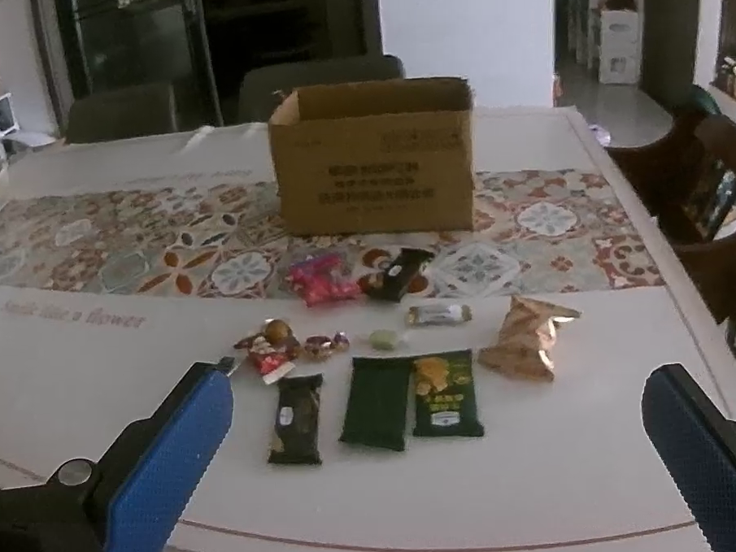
(1) Considering only the plain dark green pack seen at x=378, y=402 and the patterned runner seen at x=171, y=252, is the plain dark green pack seen at x=378, y=402 in the background or the foreground?
1: the foreground
2: the background
Solution: 1
(2) Rotate the picture 270 degrees clockwise. Does the patterned runner seen at x=171, y=252 end up below or above the plain dark green pack seen at x=378, y=402?
1: above
2: below
Solution: 2
(3) Does the patterned runner seen at x=171, y=252 fall inside the right half of the frame?
1: no
2: yes
Solution: 1
(4) If the green chip pack seen at x=447, y=394 were slid straight toward the pink packet seen at x=321, y=280, would it move right or left across the image?
1: left
2: right
Solution: 1
